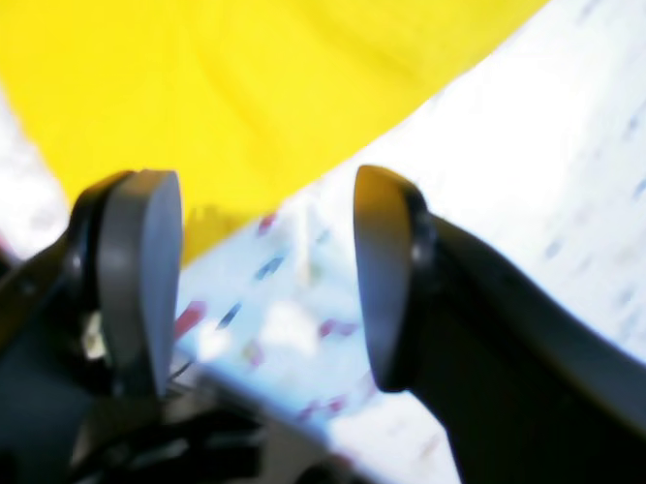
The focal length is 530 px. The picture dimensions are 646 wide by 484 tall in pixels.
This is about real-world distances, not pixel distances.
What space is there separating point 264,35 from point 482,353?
0.200m

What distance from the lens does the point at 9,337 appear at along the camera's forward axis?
0.216ft

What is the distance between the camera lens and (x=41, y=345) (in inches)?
2.85

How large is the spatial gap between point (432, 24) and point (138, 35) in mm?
143

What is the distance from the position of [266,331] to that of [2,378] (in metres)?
0.173

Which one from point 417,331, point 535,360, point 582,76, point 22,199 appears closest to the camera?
point 535,360

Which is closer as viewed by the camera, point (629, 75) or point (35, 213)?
point (35, 213)

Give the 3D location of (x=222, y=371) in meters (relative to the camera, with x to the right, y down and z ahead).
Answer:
(-0.044, 0.056, 0.229)

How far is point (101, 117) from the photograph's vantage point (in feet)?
0.709

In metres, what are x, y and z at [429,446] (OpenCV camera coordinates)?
(0.048, 0.095, 0.260)

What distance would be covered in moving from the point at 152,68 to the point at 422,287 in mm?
181

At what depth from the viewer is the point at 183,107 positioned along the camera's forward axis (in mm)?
226

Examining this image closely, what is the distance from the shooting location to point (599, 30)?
305 mm

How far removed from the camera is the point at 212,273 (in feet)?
0.746

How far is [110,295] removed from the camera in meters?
0.084

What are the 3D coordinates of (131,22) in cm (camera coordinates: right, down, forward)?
(-8.4, -9.6, 22.1)

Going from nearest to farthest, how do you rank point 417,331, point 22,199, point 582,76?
point 417,331, point 22,199, point 582,76

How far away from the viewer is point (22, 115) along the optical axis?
20.9cm

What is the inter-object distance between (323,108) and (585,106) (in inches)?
5.87

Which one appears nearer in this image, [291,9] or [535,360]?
[535,360]

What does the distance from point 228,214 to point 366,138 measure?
75mm

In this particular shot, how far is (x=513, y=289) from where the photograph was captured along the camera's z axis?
0.080 m
